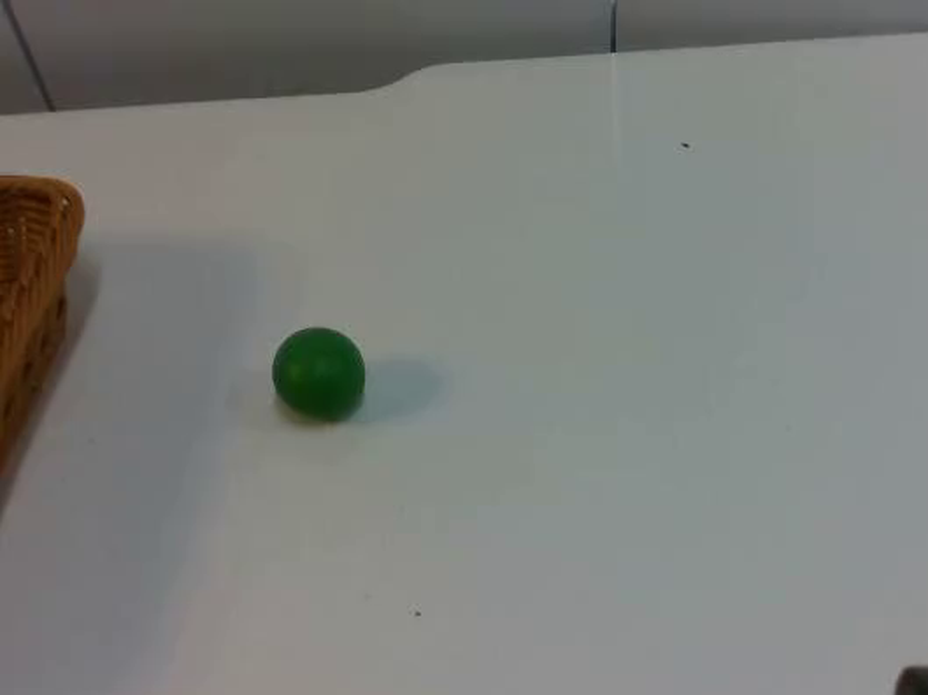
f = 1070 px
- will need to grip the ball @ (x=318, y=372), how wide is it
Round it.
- 4 cm
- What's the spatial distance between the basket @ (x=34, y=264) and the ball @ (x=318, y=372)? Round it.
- 14 cm
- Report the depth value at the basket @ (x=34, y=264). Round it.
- 49 cm
